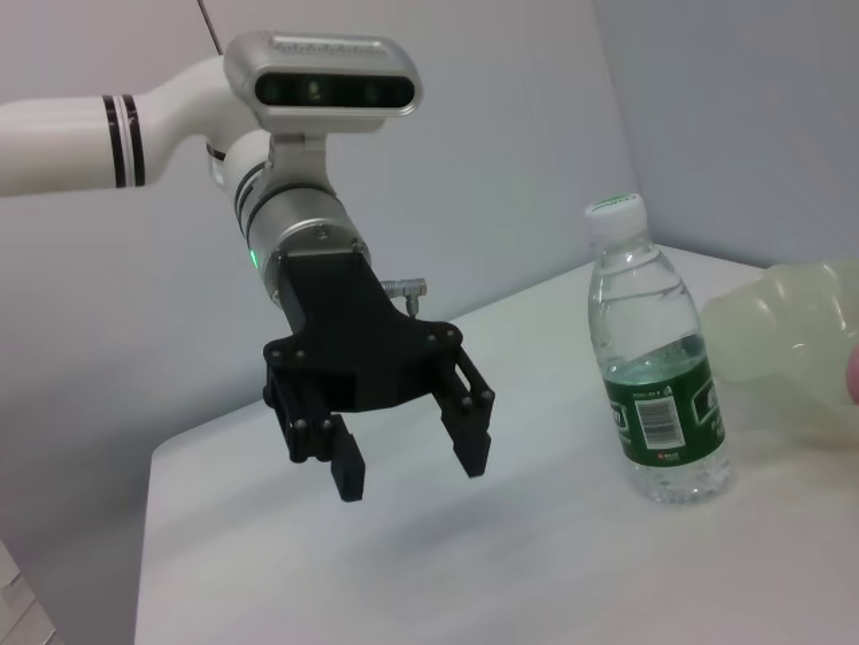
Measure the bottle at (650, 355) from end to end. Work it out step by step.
Real size: about 18.1 cm
Edges: (614, 197), (684, 501)
Apparent size = sqrt((684 - 614)^2 + (501 - 197)^2) = 312 px
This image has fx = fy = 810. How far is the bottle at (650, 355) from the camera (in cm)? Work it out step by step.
Distance from the camera = focal length * real size / apparent size = 810 * 18.1 / 312 = 47.0 cm
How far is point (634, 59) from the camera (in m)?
0.870
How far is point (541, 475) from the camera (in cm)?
55.5
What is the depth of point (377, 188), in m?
0.870
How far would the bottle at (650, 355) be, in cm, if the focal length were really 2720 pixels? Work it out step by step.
Distance from the camera = focal length * real size / apparent size = 2720 * 18.1 / 312 = 157.8 cm
